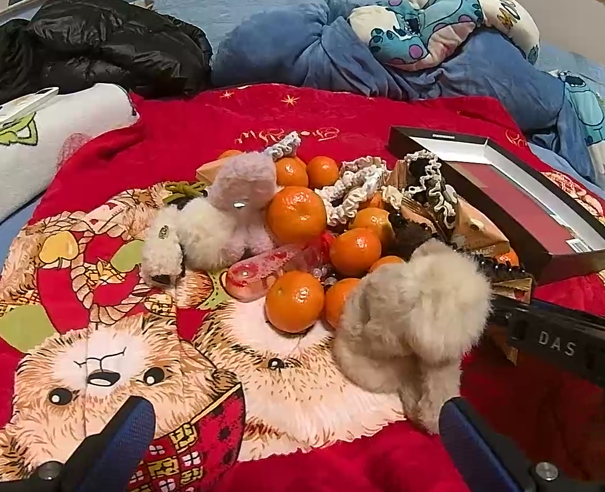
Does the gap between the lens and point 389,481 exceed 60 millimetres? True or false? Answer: True
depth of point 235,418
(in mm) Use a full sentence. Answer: In camera coordinates, point 235,418 has a depth of 141 millimetres.
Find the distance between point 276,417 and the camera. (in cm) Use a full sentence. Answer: The distance between the lens and point 276,417 is 15.0 centimetres.
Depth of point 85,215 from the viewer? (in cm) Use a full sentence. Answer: Point 85,215 sits 23.5 centimetres from the camera.
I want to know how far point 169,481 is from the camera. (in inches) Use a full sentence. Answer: From the lens, point 169,481 is about 4.3 inches away.
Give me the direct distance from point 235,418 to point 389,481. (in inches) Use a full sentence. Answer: The vector from point 235,418 to point 389,481 has a length of 3.2 inches.
